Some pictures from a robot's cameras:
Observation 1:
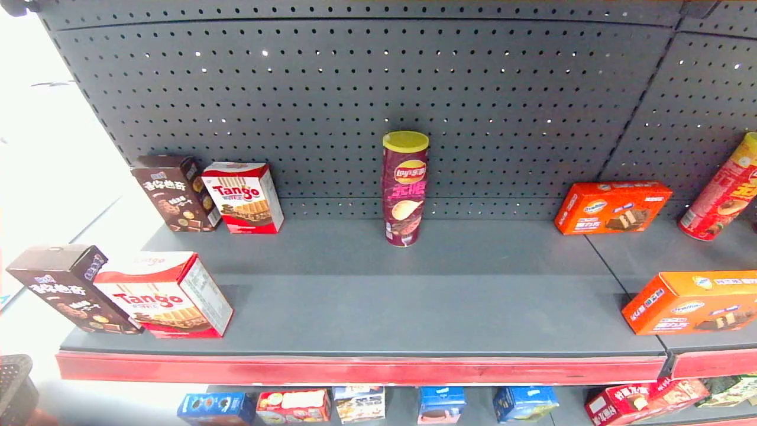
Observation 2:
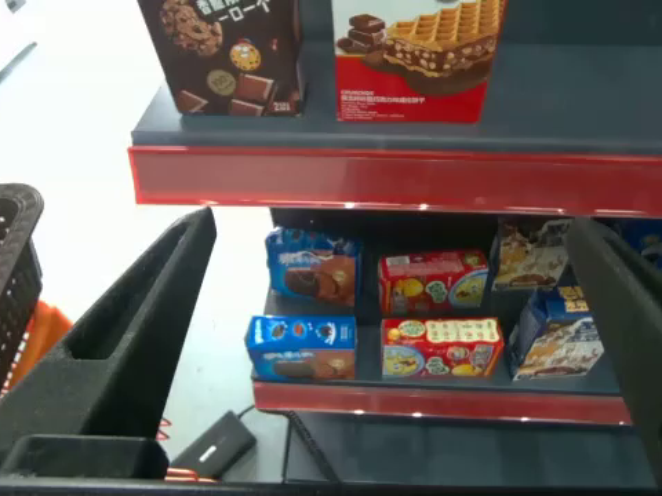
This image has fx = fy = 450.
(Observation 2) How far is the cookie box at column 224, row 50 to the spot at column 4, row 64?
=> 2.004 m
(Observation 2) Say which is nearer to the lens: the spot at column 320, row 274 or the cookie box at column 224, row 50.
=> the cookie box at column 224, row 50
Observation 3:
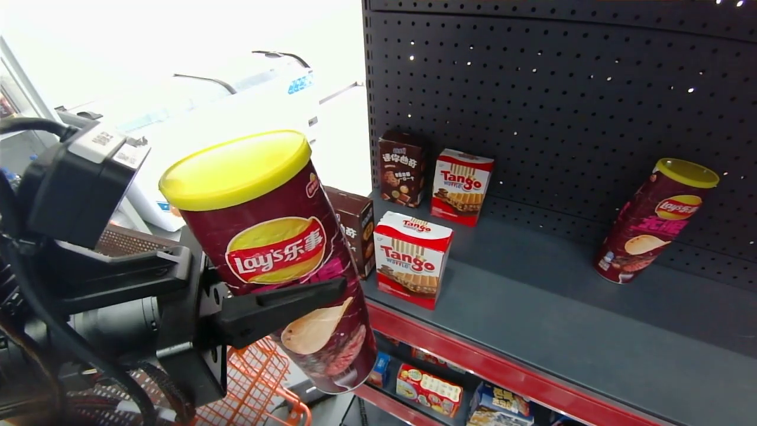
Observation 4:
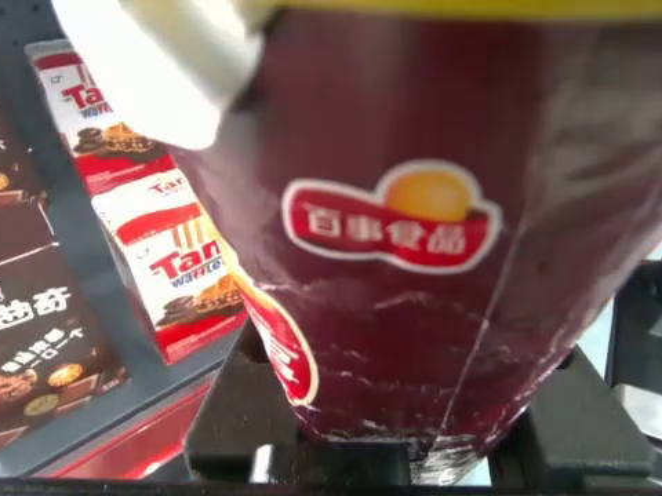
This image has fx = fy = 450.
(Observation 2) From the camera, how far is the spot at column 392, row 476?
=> 0.761 m
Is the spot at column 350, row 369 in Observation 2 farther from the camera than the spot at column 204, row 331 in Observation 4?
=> yes
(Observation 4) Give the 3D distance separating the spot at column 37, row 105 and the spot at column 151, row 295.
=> 0.244 m
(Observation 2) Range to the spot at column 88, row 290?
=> 1.162 m
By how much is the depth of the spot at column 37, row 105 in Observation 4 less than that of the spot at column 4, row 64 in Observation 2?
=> 1.382 m
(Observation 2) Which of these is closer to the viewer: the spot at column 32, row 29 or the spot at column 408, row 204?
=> the spot at column 408, row 204
